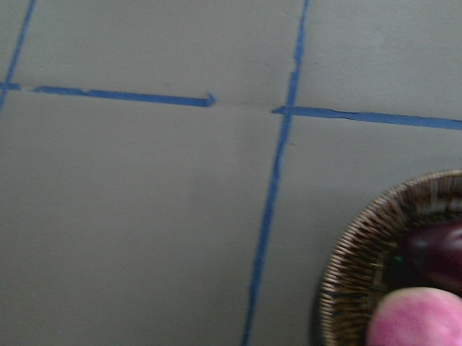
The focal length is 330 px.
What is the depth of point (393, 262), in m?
0.28
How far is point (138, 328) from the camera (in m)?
0.35
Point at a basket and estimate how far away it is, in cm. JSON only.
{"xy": [356, 280], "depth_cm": 28.4}
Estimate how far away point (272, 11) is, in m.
0.39
